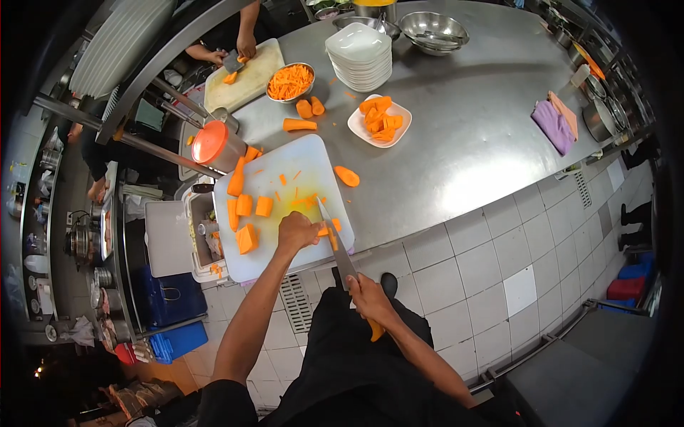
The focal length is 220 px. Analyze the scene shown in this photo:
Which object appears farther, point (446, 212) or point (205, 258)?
point (205, 258)

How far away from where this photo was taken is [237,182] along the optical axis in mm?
591

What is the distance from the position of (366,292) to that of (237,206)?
41.1 centimetres

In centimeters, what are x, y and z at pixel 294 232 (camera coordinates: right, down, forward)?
(-8.0, 2.3, 42.5)

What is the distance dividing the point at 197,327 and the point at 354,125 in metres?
2.021

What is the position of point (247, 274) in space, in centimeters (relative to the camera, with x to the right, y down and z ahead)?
(-25.7, 15.5, 59.2)

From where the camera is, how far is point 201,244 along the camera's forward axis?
0.980 metres

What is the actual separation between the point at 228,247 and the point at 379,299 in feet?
1.484

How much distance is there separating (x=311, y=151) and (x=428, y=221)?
14.32 inches

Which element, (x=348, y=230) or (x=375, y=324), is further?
(x=348, y=230)

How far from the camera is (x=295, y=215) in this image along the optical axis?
46.6 cm

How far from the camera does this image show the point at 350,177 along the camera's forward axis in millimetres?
569

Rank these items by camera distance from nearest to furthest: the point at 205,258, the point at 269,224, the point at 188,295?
1. the point at 269,224
2. the point at 205,258
3. the point at 188,295

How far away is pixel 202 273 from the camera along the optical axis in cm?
85.9

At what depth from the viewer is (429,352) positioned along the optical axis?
12.78 inches

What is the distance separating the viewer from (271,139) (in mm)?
670

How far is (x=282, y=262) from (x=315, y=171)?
0.275m

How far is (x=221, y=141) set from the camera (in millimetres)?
526

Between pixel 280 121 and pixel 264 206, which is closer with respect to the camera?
pixel 264 206

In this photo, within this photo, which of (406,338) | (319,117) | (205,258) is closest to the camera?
(406,338)

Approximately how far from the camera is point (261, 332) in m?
0.338

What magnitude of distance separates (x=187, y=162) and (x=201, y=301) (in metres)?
1.547

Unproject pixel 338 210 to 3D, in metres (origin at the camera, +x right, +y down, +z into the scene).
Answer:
(0.008, -0.027, 0.546)
